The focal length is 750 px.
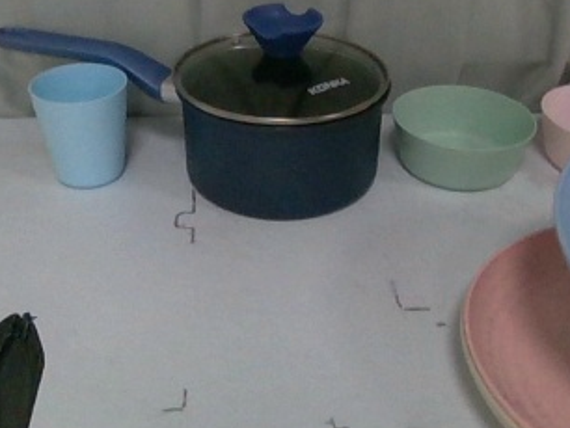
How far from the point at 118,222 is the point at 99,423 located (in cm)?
19.7

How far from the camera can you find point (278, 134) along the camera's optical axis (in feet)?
1.717

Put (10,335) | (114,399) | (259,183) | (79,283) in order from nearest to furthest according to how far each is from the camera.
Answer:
(10,335), (114,399), (79,283), (259,183)

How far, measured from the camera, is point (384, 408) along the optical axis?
0.424 meters

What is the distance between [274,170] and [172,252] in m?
0.096

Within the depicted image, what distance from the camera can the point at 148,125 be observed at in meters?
0.711

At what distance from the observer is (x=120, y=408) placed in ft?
1.380

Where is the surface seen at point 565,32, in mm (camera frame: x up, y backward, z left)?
(163, -661, -250)

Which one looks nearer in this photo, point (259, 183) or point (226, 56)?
point (259, 183)

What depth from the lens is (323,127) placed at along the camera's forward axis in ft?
1.727

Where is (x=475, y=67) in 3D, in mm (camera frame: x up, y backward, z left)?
(137, -690, -177)

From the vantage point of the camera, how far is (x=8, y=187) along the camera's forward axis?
611 mm

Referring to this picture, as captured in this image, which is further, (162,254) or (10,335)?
(162,254)

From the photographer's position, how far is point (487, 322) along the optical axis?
458mm

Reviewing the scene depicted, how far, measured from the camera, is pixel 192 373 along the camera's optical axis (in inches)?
17.50

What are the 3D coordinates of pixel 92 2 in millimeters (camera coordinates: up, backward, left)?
(180, -618, 164)

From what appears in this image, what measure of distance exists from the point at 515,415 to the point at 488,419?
0.037 m

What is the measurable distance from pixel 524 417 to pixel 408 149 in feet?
0.923

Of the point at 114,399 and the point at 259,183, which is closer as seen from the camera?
the point at 114,399

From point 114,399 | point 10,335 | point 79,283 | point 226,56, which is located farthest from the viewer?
point 226,56

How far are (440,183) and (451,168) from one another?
19 mm

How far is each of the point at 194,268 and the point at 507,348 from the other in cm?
21.4

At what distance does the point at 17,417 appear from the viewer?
0.307ft
